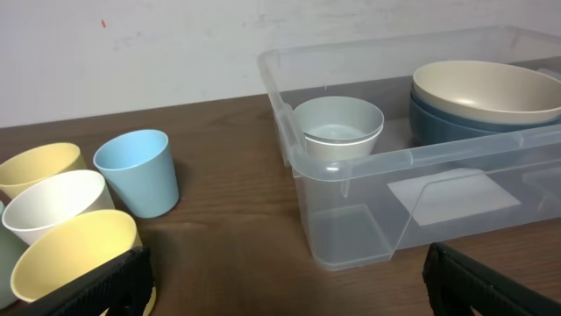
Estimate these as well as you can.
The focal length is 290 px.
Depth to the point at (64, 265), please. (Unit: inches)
8.9

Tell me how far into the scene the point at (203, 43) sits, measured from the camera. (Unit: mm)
533

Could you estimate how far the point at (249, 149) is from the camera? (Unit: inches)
17.4

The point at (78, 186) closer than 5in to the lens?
No

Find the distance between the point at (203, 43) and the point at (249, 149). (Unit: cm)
24.2

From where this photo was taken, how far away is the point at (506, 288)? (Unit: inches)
2.4

